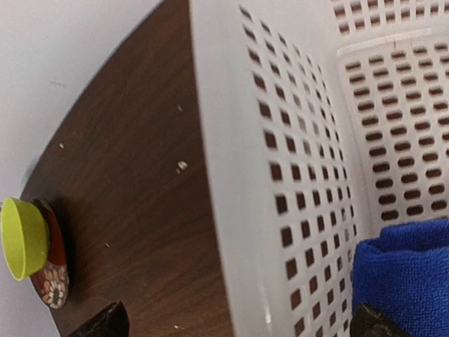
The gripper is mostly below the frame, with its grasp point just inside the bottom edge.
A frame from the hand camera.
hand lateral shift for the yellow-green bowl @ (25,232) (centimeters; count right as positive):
-25.5
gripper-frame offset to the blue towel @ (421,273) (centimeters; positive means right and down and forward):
6.2, -2.8, -0.7
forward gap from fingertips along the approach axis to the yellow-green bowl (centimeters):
14.0
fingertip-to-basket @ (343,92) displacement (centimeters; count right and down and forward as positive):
6.6, -7.5, 10.5
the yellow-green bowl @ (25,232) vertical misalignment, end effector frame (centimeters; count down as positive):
7.0
